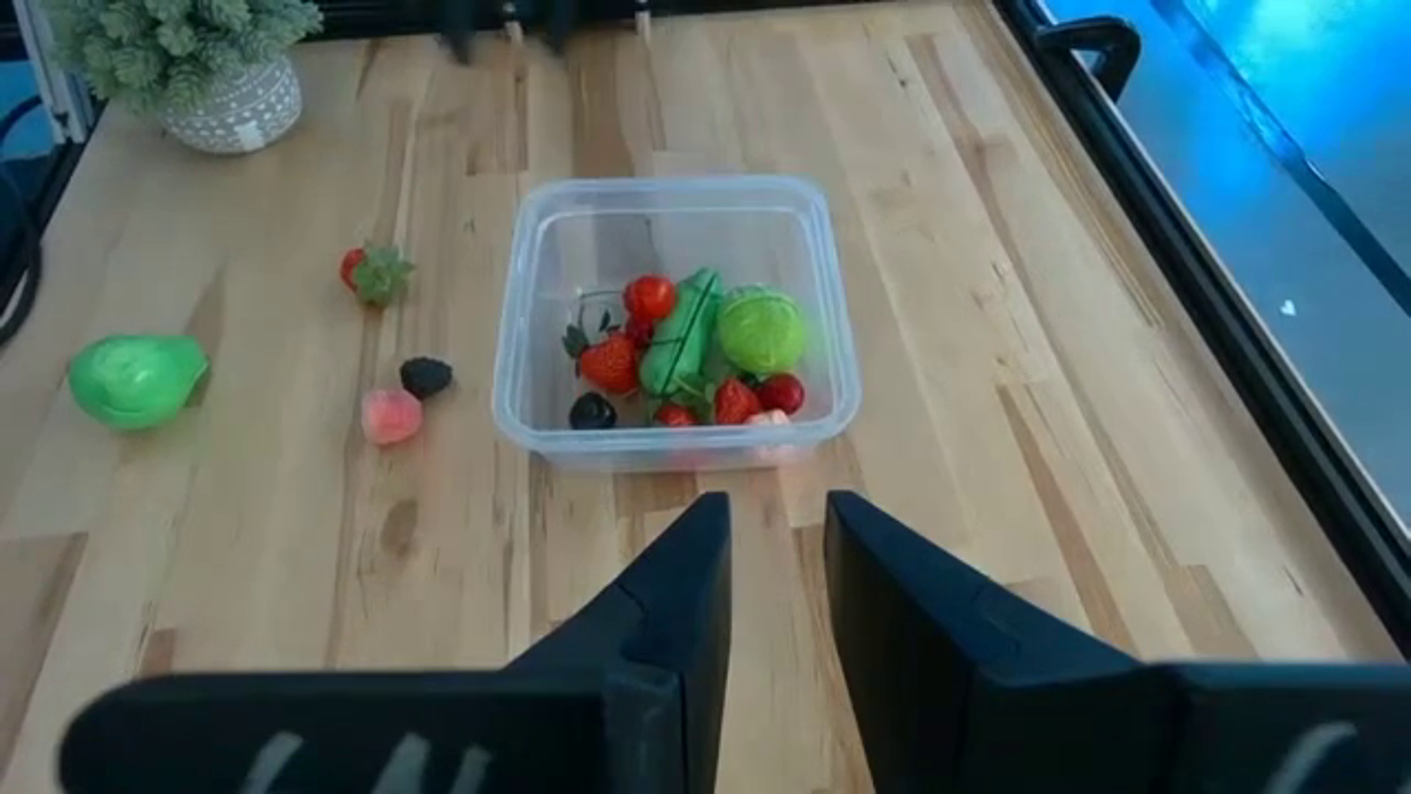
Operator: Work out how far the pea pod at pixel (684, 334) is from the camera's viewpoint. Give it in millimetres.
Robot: 386 millimetres.
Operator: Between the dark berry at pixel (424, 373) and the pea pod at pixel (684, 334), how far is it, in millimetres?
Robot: 145 millimetres.
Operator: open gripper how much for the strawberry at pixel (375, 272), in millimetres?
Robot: 35 millimetres.
